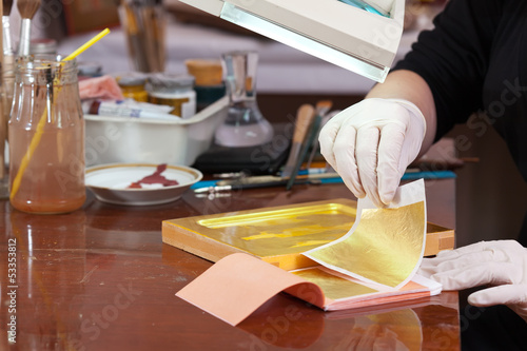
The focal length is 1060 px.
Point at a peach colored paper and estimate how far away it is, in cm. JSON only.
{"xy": [244, 287], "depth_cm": 87.9}
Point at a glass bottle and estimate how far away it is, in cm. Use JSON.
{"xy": [46, 137], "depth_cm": 109.2}
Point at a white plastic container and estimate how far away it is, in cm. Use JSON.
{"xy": [152, 137], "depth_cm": 125.9}
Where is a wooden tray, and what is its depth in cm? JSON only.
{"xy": [276, 232], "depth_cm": 102.1}
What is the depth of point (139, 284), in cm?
92.9
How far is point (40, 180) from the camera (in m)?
1.09
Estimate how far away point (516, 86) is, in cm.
126.8
